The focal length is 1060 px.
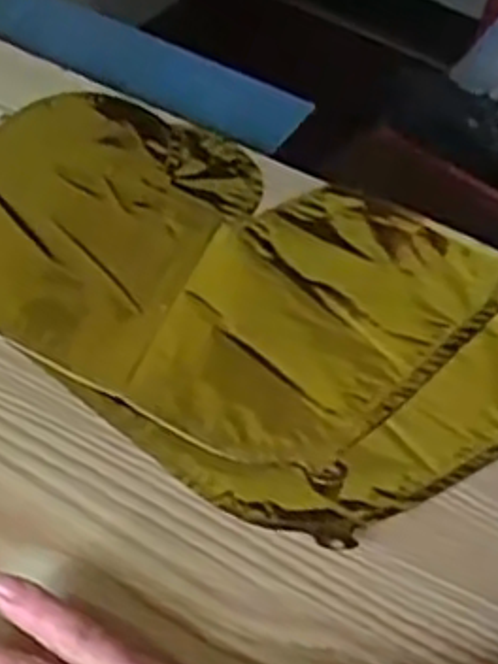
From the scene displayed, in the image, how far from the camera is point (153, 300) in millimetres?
478

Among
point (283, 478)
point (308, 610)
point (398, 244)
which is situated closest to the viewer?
point (308, 610)

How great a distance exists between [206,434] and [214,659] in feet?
0.313

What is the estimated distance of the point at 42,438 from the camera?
41.6 cm

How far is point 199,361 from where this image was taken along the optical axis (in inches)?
17.83

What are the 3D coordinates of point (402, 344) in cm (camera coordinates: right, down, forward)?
(6.8, 0.5, 49.1)

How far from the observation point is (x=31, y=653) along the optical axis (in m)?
0.338

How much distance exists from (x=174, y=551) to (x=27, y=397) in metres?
0.090

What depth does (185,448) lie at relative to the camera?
16.76 inches

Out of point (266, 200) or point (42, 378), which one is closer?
point (42, 378)

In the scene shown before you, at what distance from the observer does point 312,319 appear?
1.586 feet

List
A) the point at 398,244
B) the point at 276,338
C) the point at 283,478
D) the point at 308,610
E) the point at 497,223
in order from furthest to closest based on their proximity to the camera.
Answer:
the point at 497,223 → the point at 398,244 → the point at 276,338 → the point at 283,478 → the point at 308,610

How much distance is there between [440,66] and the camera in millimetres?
2313

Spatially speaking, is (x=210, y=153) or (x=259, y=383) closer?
(x=259, y=383)

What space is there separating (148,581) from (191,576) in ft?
0.053

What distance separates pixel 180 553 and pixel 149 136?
25.9 centimetres

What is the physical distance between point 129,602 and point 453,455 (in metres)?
0.152

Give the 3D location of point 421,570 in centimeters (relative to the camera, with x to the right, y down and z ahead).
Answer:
(6.2, 8.7, 40.7)

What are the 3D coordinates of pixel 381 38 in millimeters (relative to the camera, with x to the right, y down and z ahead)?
(286, -635, 2308)

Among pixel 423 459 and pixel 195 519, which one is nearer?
pixel 195 519

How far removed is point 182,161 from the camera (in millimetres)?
559

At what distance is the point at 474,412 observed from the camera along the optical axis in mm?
469

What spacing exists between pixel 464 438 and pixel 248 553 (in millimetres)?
115
